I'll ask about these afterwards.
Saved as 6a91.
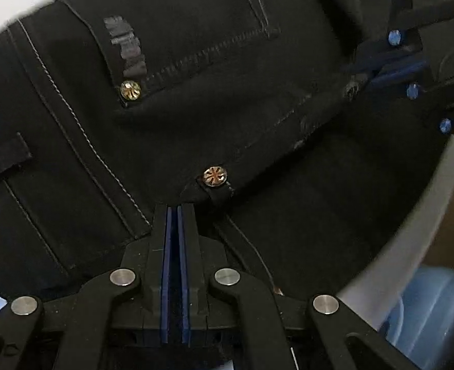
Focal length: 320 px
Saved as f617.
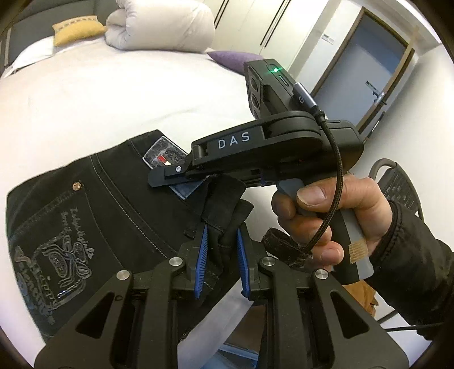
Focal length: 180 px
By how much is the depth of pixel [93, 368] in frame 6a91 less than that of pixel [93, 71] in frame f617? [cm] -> 33.1 centimeters
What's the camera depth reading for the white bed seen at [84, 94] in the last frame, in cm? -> 29.3 centimeters
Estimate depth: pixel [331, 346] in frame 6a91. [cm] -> 5.6 centimeters
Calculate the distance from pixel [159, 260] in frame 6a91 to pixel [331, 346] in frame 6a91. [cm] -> 4.7 centimeters
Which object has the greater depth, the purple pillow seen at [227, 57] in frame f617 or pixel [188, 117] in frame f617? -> the purple pillow seen at [227, 57] in frame f617
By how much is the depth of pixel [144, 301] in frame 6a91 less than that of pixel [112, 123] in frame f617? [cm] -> 20.3 centimeters
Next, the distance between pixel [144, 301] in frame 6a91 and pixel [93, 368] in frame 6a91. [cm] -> 2.4 centimeters
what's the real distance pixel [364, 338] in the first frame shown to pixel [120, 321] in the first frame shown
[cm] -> 5.2 centimeters
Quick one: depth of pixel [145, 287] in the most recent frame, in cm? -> 6.1 centimeters
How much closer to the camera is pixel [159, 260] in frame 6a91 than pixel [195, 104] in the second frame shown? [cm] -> 33.8 centimeters
